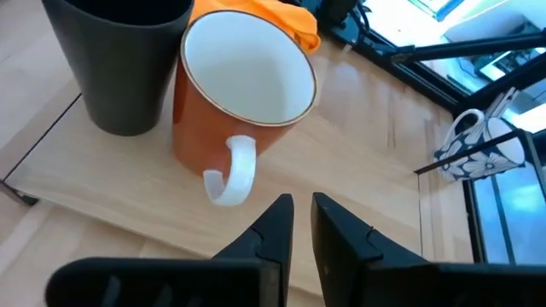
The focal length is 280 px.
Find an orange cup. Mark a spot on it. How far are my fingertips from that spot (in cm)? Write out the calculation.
Where the fingertips would meet: pixel (301, 204), depth: about 11.0 cm
Orange cup: pixel (268, 68), depth: about 21.3 cm
Forward = object depth - fingertip depth = 21.3 - 11.0 = 10.3 cm
Right of the fingertips: about -1.6 cm
Down from the fingertips: about -8.7 cm
Total distance = sqrt(forward^2 + right^2 + down^2) = sqrt(10.3^2 + (-1.6)^2 + (-8.7)^2) = 13.6 cm
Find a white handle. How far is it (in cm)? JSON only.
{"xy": [228, 195], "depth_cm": 16.6}
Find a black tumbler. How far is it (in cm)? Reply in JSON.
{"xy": [118, 34], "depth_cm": 13.6}
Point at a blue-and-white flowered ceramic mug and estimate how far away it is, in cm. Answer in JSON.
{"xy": [497, 159], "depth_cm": 41.9}
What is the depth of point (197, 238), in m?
0.235
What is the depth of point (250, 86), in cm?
21.3
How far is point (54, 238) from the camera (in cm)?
22.6
